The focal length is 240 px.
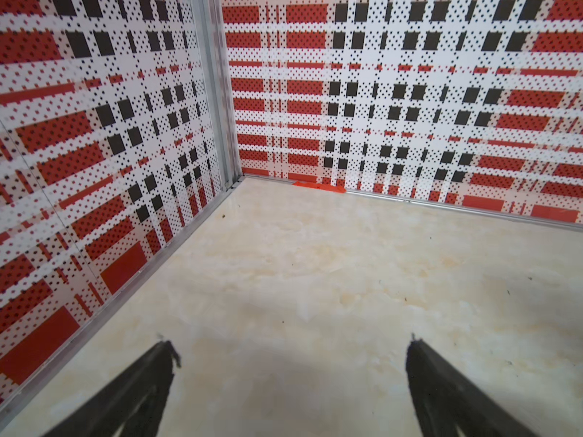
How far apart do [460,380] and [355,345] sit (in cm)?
19.4

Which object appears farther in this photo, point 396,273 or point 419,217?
point 419,217

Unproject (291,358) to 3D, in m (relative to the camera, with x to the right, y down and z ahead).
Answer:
(0.000, 0.128, 0.242)

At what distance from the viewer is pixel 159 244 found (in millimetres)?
422

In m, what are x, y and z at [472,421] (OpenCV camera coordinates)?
(0.046, 0.048, 0.063)

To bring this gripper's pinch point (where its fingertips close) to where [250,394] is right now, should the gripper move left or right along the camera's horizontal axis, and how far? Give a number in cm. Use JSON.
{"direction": "left", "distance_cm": 3.5}

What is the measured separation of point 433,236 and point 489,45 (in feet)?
0.899

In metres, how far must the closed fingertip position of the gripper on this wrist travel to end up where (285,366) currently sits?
0.163

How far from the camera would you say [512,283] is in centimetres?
31.4

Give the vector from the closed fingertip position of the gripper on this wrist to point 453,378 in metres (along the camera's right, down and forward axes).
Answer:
(0.049, -0.005, -0.022)

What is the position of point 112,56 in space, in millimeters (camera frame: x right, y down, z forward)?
(-216, -183, 290)

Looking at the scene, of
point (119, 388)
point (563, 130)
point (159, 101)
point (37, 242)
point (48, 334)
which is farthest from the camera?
point (563, 130)

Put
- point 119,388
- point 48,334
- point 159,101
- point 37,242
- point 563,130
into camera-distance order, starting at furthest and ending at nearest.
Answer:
1. point 563,130
2. point 159,101
3. point 48,334
4. point 37,242
5. point 119,388

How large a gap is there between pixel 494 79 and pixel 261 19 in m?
0.383

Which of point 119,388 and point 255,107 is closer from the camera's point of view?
point 119,388

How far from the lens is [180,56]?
1.280 ft

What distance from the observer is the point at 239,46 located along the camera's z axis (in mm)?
442

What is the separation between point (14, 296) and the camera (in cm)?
24.4

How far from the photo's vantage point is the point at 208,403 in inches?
8.32

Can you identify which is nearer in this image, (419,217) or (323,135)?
(419,217)

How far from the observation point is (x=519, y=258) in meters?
0.350

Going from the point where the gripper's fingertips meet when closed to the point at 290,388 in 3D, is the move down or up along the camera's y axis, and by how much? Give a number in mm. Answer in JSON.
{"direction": "down", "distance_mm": 93}

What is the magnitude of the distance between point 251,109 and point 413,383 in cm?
50.7

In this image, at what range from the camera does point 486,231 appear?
0.395m

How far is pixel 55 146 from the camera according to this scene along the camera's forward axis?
9.96 inches

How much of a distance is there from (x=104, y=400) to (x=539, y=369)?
0.339m

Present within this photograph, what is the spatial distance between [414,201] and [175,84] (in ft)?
1.579
